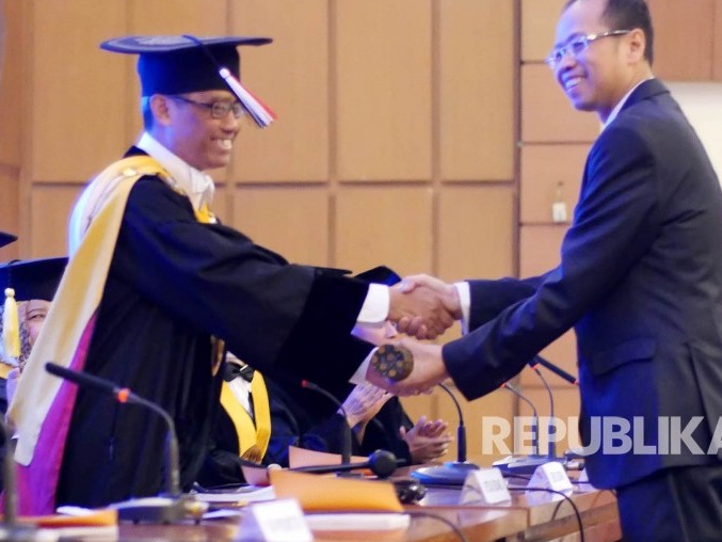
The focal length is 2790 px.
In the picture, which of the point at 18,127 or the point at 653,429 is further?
the point at 18,127

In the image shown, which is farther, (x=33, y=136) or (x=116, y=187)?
(x=33, y=136)

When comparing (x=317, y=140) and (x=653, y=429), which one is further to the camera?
(x=317, y=140)

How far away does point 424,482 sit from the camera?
293 inches

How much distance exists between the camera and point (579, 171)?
15.6 meters

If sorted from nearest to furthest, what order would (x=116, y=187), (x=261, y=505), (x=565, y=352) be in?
1. (x=261, y=505)
2. (x=116, y=187)
3. (x=565, y=352)

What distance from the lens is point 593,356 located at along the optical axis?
20.2 ft

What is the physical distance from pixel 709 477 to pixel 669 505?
0.12 meters

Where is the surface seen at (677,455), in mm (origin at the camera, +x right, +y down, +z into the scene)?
(659, 383, 5791)

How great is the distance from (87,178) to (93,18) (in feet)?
3.08

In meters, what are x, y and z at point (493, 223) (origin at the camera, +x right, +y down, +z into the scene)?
(0.76, -0.27, 15.96)

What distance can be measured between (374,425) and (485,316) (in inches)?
141

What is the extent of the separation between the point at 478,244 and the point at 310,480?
10.7 meters

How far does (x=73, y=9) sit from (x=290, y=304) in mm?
9718

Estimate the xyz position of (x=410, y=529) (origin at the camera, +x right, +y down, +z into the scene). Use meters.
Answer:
(0.09, 0.46, 4.98)

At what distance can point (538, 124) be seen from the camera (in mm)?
15739

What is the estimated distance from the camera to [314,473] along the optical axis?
645 centimetres

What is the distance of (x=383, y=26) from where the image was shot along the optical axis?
16059mm

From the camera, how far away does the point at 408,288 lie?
7.89 meters

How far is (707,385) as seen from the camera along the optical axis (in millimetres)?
5947

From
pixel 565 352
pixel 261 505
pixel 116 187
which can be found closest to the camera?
pixel 261 505

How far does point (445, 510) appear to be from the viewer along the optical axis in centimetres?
593

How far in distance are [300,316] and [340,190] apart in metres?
9.29
